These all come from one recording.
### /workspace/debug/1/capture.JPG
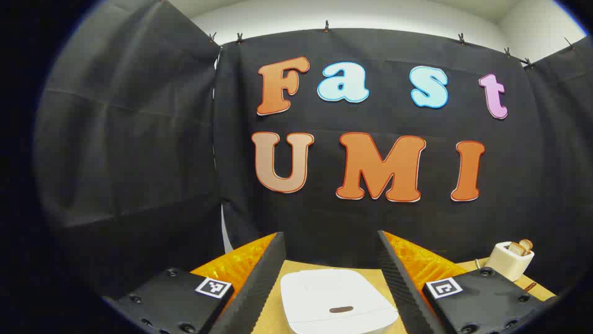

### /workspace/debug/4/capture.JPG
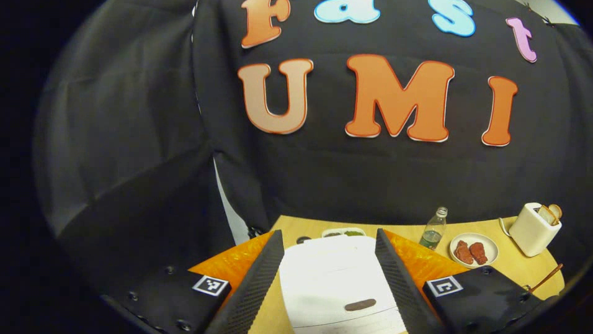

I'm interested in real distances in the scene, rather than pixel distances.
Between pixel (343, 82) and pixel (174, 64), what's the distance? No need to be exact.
73 cm
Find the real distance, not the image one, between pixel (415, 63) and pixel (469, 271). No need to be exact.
66 cm
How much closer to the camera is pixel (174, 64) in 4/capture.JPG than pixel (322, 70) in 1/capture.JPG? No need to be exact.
20 cm
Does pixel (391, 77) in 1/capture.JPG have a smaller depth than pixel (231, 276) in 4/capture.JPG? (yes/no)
No
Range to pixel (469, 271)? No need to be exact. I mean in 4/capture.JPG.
6 cm
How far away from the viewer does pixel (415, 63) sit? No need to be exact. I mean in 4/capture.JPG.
46 cm
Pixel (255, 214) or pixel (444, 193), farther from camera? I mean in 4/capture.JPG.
Pixel (255, 214)
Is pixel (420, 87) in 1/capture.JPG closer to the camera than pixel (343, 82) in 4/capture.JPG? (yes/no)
No
